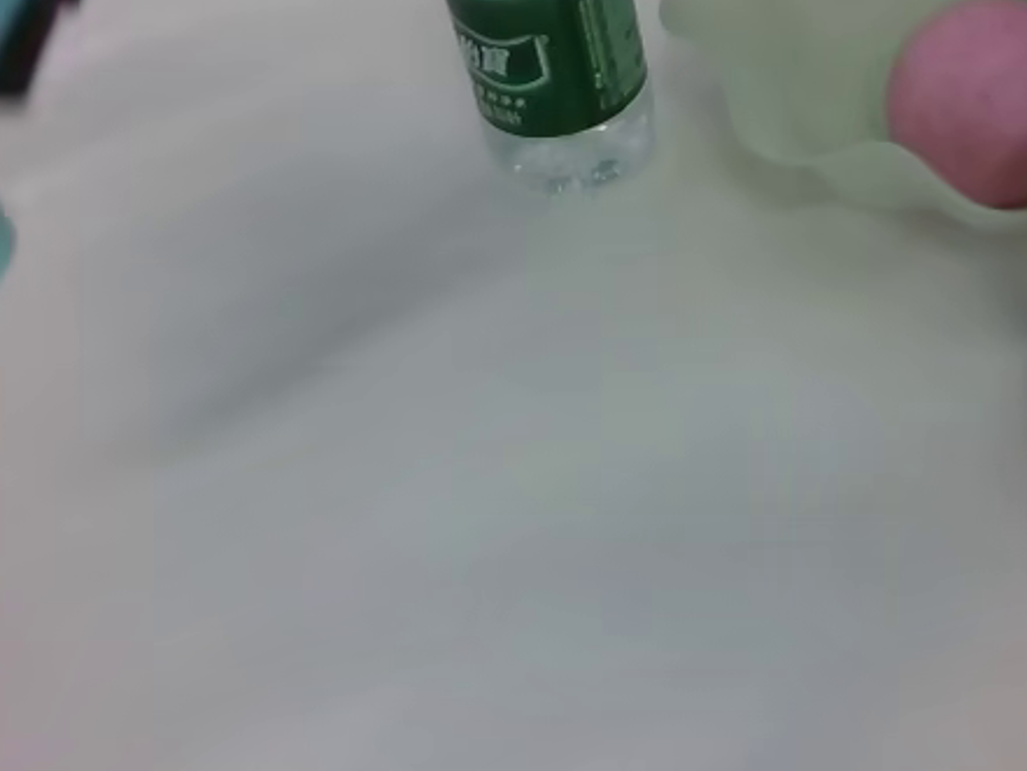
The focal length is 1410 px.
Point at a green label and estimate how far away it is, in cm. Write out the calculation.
Position in the image: (557, 64)
Opposite edges: (471, 72), (635, 27)
Size in the image = √((635 - 471)² + (72 - 27)²) = 170 px
Real size ≈ 5.4 cm
Distance from the camera = focal length × real size / size in the image = 1410 × 5.4 / 170 = 44.8 cm
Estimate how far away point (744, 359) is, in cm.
42.3
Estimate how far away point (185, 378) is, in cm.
45.8
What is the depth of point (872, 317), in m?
0.43
